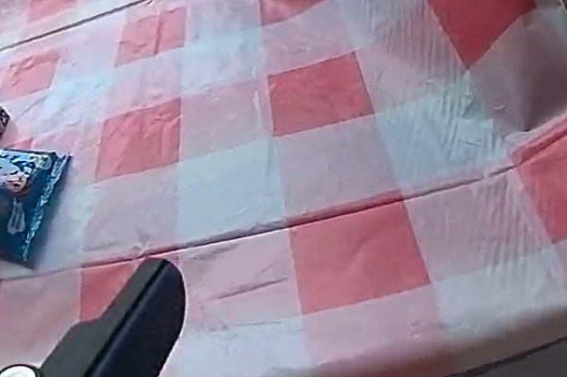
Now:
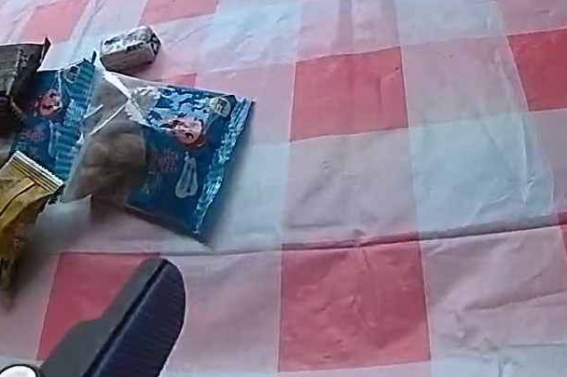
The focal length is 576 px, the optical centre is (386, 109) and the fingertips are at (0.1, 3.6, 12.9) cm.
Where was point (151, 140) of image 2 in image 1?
out of view
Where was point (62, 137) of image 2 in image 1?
out of view
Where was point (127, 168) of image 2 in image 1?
out of view
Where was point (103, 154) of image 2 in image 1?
out of view
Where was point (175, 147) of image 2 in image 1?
[6, 195]
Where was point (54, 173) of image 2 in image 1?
out of view
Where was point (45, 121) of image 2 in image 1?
out of view
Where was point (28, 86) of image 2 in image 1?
out of view
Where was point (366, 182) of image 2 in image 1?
[144, 209]
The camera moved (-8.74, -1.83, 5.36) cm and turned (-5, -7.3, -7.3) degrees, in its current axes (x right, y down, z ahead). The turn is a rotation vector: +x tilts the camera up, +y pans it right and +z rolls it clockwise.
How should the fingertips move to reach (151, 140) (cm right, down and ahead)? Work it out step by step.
Match in image 1: out of view, so can't triangulate
Estimated depth ≈ 24.3 cm
Right of the camera ≈ -10.6 cm
Down from the camera ≈ 1.4 cm
Offset = (right, down, depth) - fingertips = (-10.6, 1.4, 24.3) - (0.1, 3.6, 12.9) = (-10.7, -2.2, 11.4) cm
Between the fingers? no
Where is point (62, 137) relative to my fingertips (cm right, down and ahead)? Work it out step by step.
Match in image 1: out of view, so can't triangulate
Estimated depth ≈ 26.9 cm
Right of the camera ≈ -17.1 cm
Down from the camera ≈ 1.5 cm
Offset = (right, down, depth) - fingertips = (-17.1, 1.5, 26.9) - (0.1, 3.6, 12.9) = (-17.2, -2.1, 14.0) cm
Between the fingers? no
